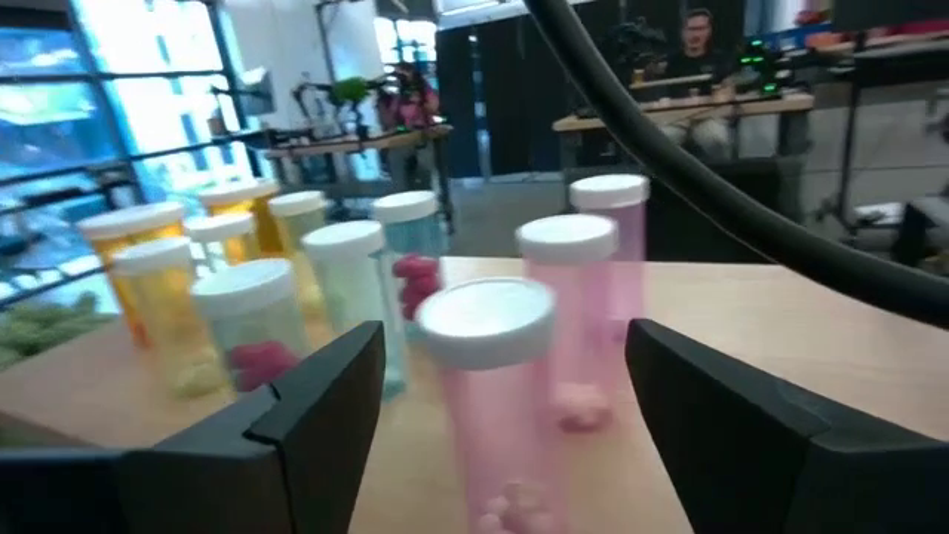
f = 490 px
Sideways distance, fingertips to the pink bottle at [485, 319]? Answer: Left: 7 millimeters.
